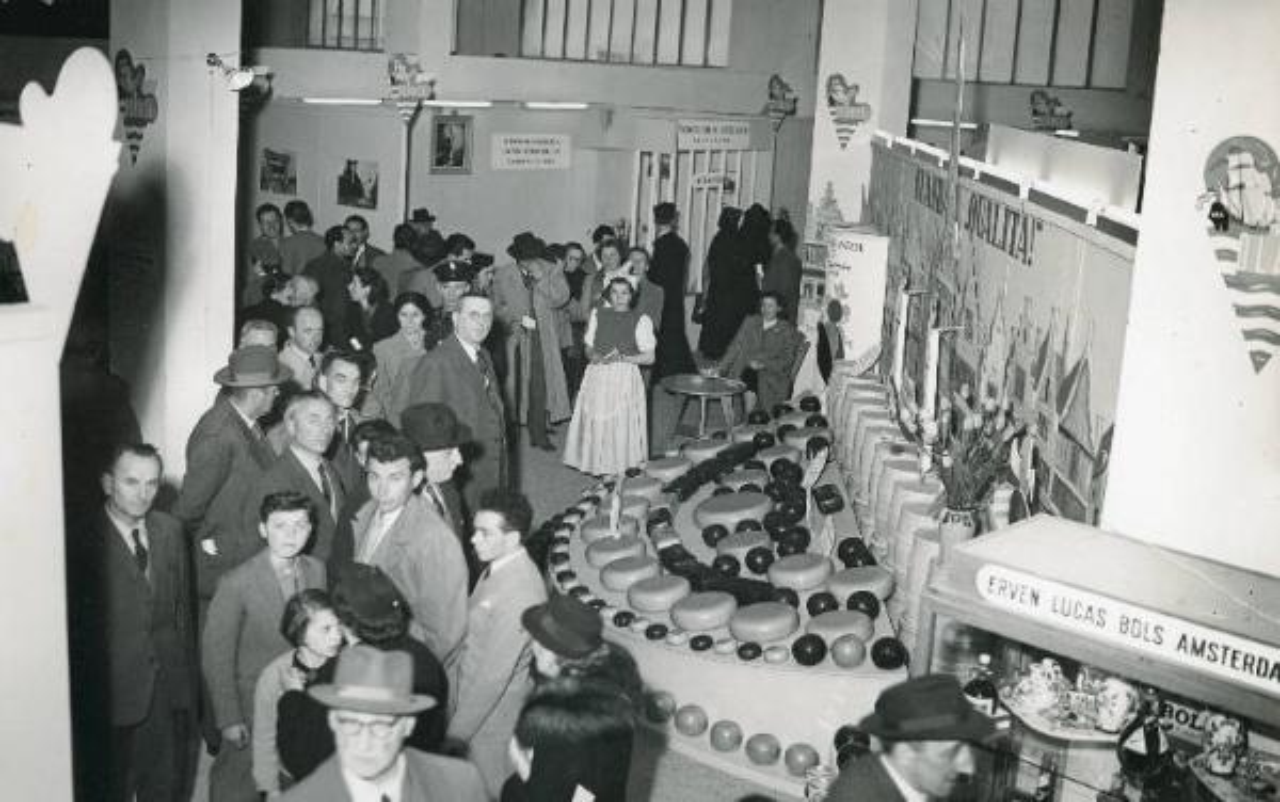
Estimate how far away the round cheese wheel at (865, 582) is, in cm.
718.0
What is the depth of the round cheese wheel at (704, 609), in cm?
708.6
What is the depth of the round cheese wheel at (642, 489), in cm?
893.0
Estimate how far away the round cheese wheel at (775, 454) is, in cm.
933.6
